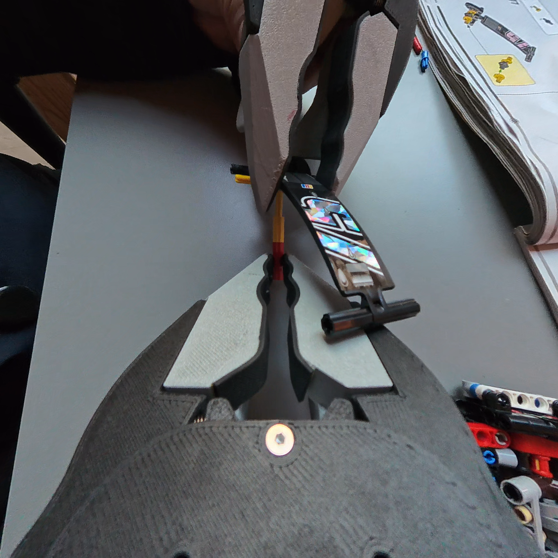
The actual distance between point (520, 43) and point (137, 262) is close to 35 cm.
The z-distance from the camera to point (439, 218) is 17 cm.
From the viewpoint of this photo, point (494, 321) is 14 cm away.
